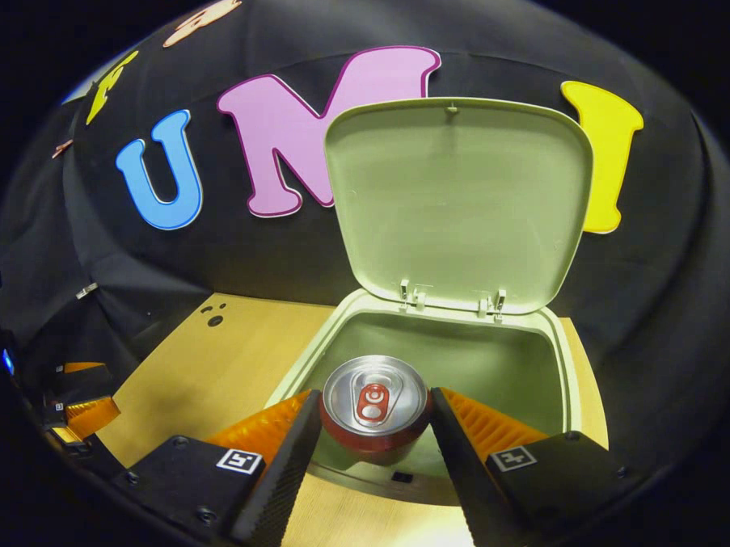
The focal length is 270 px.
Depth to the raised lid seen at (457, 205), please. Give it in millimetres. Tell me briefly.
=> The depth of the raised lid seen at (457, 205) is 171 millimetres.
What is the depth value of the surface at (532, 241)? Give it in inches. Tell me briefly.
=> The z-distance from the camera to the surface at (532, 241) is 6 inches.
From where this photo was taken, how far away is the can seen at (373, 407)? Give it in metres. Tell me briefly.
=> In this image, the depth of the can seen at (373, 407) is roughly 0.12 metres.
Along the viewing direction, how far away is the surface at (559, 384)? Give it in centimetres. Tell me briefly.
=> In camera coordinates, the surface at (559, 384) has a depth of 12 centimetres.
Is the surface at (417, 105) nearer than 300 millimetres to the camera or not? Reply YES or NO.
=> YES
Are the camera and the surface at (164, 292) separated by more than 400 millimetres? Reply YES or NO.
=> YES
